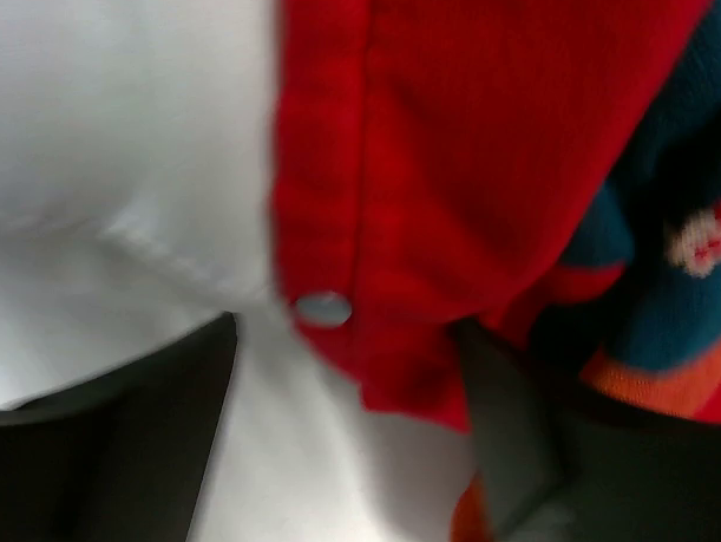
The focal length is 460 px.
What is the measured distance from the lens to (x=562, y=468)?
69mm

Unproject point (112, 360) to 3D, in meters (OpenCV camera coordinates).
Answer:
(-0.133, 0.048, 0.248)

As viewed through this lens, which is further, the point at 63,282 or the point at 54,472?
the point at 63,282

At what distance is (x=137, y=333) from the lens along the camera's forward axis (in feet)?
0.83

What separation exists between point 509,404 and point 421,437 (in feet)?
0.71

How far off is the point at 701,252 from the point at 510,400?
0.158 feet

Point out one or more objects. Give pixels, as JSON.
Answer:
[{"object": "snap button", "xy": [323, 308]}, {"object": "pillow", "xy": [119, 113]}, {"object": "pillowcase", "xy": [484, 136]}]

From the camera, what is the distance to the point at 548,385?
0.09m

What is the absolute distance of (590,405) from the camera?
7.6cm

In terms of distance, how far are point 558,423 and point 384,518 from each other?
253 millimetres

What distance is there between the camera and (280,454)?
0.888 feet

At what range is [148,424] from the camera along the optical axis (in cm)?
8.6

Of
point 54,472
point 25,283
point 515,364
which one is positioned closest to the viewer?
point 54,472

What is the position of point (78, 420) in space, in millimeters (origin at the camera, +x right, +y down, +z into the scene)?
(-41, 22, 66)

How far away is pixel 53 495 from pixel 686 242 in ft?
0.38

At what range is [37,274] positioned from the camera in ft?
0.79

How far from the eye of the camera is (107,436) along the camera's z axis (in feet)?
0.24
